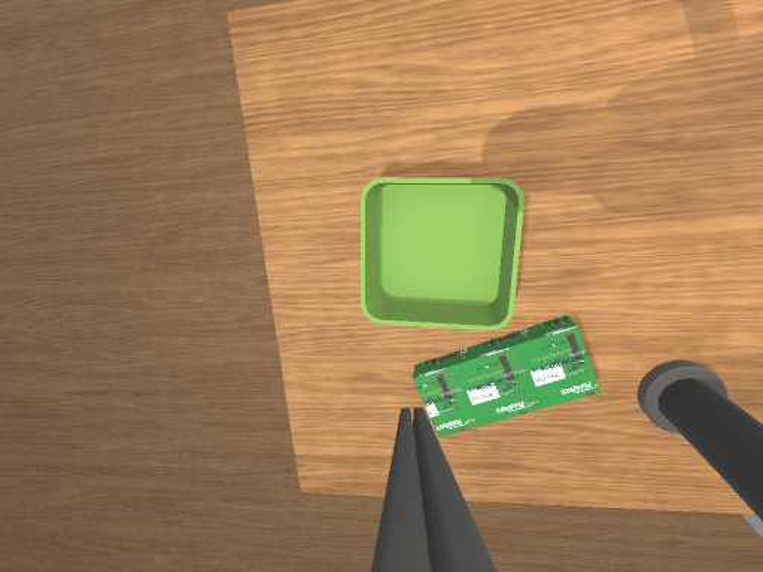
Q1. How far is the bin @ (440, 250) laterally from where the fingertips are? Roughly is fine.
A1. Right: 7 cm

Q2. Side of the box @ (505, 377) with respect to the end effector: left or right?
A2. Right

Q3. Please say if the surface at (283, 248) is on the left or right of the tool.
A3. Left

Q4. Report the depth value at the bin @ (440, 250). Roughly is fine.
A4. About 47 cm

